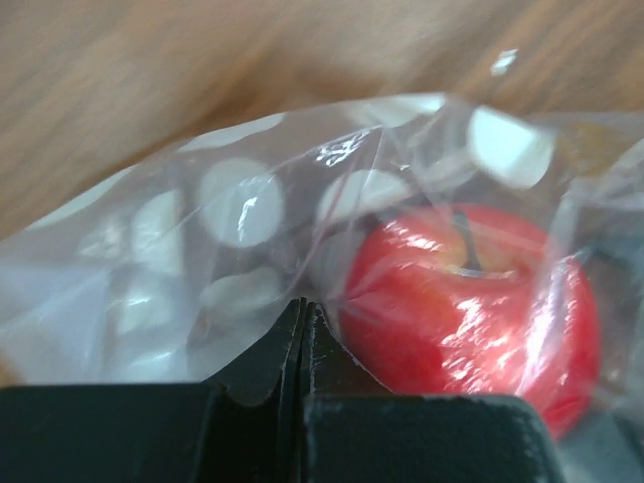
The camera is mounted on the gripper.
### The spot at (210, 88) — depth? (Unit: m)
About 0.118 m

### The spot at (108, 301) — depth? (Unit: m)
About 0.130 m

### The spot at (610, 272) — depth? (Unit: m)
About 0.144 m

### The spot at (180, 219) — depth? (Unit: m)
About 0.127 m

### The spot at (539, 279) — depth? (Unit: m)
About 0.133 m

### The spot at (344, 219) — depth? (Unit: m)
About 0.134 m

